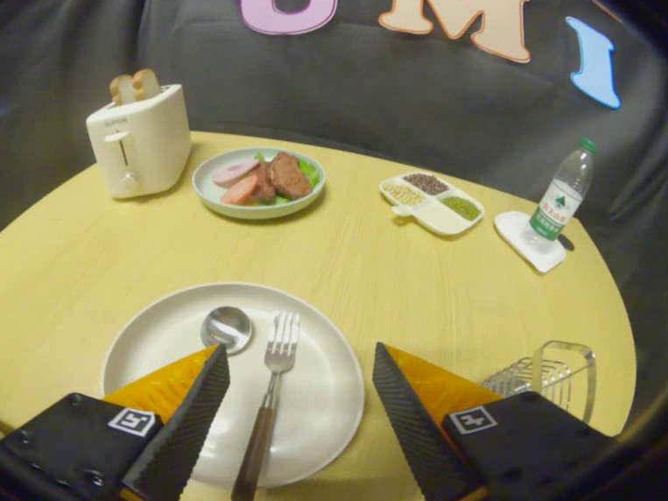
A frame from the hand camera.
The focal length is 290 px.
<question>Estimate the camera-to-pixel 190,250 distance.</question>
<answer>It's about 0.33 m away.</answer>
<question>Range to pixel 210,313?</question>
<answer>Close to 0.25 m.</answer>
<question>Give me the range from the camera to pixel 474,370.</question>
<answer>Around 0.25 m.</answer>
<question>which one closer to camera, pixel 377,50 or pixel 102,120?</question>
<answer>I'd say pixel 102,120.</answer>
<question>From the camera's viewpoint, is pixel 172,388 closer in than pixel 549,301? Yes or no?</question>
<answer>yes</answer>
